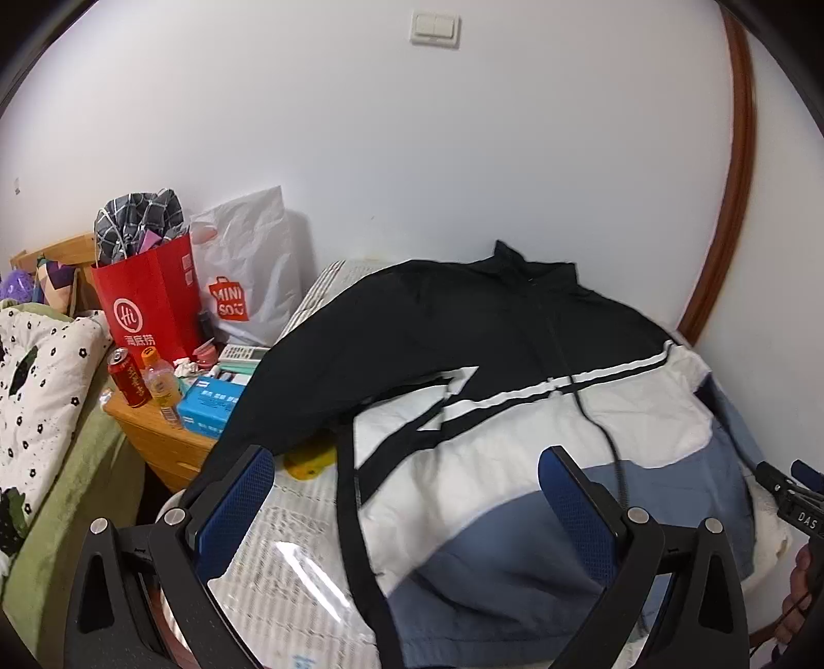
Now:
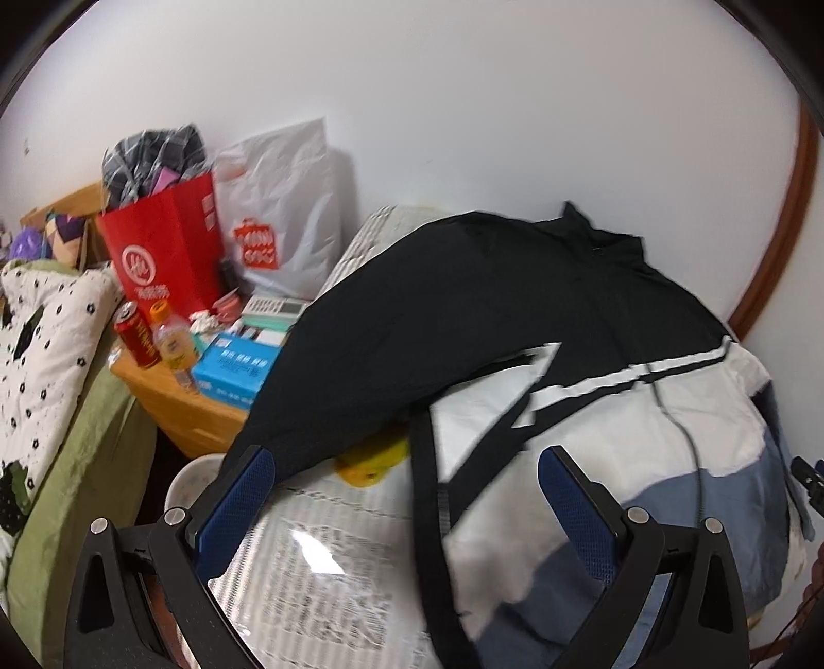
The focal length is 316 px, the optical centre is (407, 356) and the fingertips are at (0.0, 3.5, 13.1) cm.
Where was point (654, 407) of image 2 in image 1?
[570, 412]
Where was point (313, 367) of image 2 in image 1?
[271, 393]
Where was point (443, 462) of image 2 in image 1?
[356, 456]
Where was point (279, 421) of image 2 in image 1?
[244, 432]
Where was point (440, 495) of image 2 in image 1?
[355, 480]
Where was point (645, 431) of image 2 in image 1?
[555, 431]
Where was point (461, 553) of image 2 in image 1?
[371, 523]
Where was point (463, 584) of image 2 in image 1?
[375, 550]
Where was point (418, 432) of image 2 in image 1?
[343, 436]
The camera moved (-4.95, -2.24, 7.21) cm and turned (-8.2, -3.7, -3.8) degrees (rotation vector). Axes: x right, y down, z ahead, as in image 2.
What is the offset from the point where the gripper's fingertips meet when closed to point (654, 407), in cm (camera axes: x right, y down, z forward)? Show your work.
Same point in image 1: (570, 412)
Lens distortion: too large to triangulate
Depth by eye ≈ 24.0 cm
Right of the camera ≈ 24.6 cm
Down from the camera ≈ 5.2 cm
From the fingertips = (right, down, depth) - fingertips = (24.6, 5.2, 24.0) - (0.0, 3.5, 13.1) = (24.6, 1.7, 10.9) cm
Between the fingers? no
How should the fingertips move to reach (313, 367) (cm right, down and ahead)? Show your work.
Same point in image 1: (271, 393)
Lens distortion: too large to triangulate
Depth by eye ≈ 24.8 cm
Right of the camera ≈ -7.6 cm
Down from the camera ≈ 0.9 cm
From the fingertips = (right, down, depth) - fingertips = (-7.6, 0.9, 24.8) - (0.0, 3.5, 13.1) = (-7.6, -2.6, 11.7) cm
Between the fingers? no
